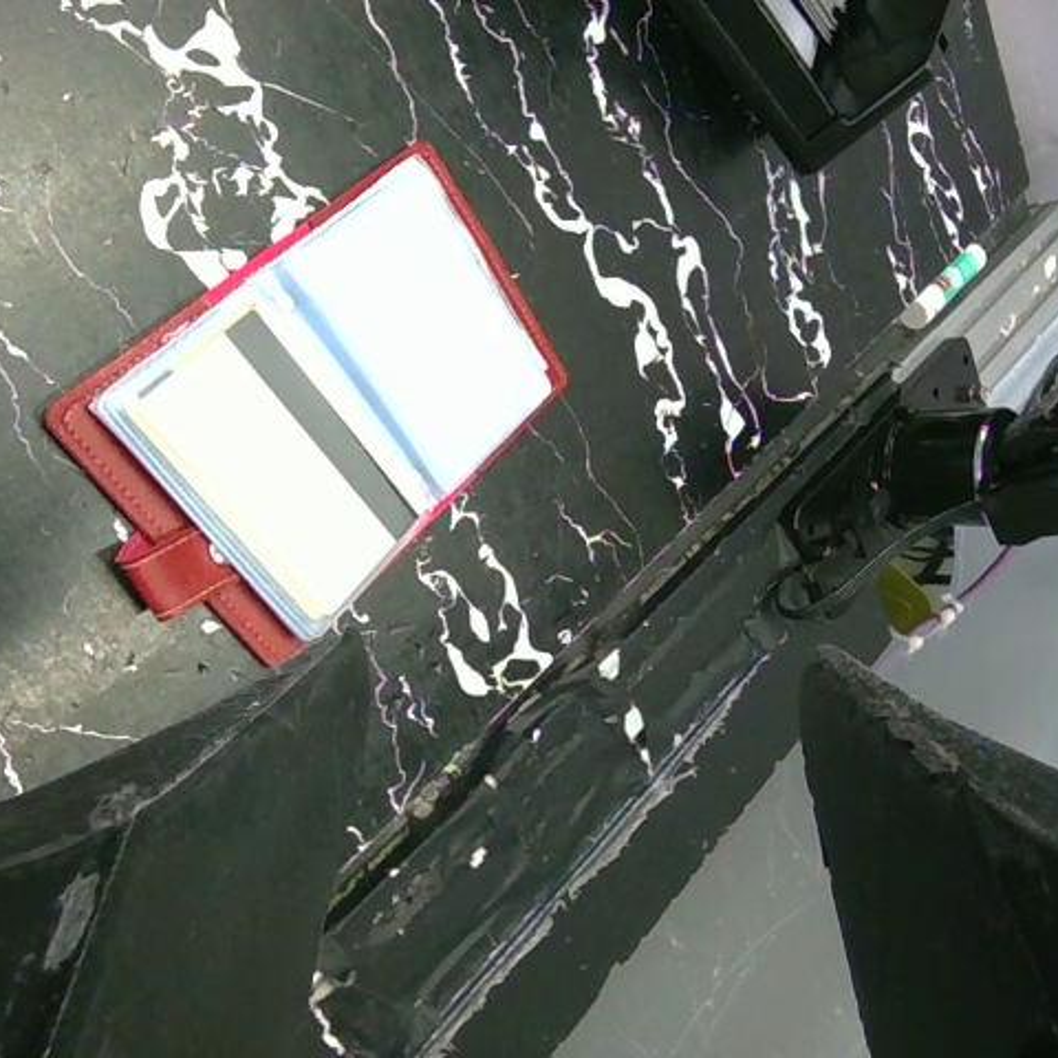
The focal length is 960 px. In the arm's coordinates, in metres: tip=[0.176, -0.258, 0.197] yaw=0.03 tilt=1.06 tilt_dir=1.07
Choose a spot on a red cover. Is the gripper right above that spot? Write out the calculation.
Red cover: at (170, 563)
Spot straight below the gripper: (187, 583)
Offset right in the image ≈ -0.005 m
Offset up in the image ≈ 0.007 m
Image right, in the arm's axes = (cos(yaw), sin(yaw)) = (cos(0.03), sin(0.03)) = (1.000, 0.030)
Image up, in the arm's axes = (-sin(yaw), cos(yaw)) = (-0.030, 1.000)
Move = offset right × image right + offset up × image up = -0.005 × (1.000, 0.030) + 0.007 × (-0.030, 1.000) = (-0.005, 0.007) m
Target = tip + move = (0.176, -0.258) + (-0.005, 0.007) = (0.171, -0.251) m
Distance to move = √((-0.005)² + 0.007²) = 0.009 m
Lined up (within 0.02 m)? 0.009 < 0.02, so yes
